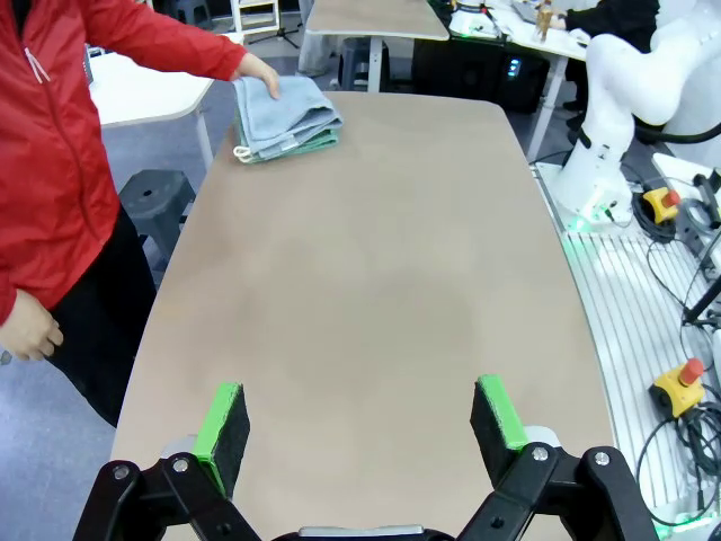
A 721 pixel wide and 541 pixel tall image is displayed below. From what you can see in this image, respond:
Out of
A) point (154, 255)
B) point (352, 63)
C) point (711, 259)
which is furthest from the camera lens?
point (352, 63)

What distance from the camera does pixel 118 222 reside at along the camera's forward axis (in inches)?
26.71

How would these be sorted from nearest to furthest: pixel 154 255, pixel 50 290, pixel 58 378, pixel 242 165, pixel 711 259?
pixel 50 290, pixel 242 165, pixel 711 259, pixel 58 378, pixel 154 255

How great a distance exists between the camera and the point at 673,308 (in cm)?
69.9

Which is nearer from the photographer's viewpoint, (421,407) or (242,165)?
(421,407)

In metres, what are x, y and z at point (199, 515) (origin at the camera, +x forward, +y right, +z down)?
(0.074, -0.035, 0.052)

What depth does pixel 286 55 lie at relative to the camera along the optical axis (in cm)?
313.8

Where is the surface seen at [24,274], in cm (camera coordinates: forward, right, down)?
(43.8, -47.0, -0.5)

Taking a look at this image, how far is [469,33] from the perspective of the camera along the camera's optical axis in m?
1.556

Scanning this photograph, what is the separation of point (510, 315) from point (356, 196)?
11.99 inches

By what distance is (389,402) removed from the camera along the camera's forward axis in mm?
441

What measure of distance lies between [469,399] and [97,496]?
42.7cm

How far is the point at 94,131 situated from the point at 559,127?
9.134ft

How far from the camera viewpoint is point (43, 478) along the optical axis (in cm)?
105.5

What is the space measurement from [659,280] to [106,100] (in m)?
1.487

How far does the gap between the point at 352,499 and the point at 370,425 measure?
8.5 centimetres

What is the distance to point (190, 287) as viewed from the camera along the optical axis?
53.2 cm

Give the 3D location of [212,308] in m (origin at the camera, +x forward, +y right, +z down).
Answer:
(0.512, -0.191, 0.040)

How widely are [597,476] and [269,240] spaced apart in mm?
552

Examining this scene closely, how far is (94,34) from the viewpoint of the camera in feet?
1.501

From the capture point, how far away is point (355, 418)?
1.407 ft

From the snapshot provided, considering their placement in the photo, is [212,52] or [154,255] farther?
[154,255]

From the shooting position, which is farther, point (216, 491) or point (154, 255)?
point (154, 255)
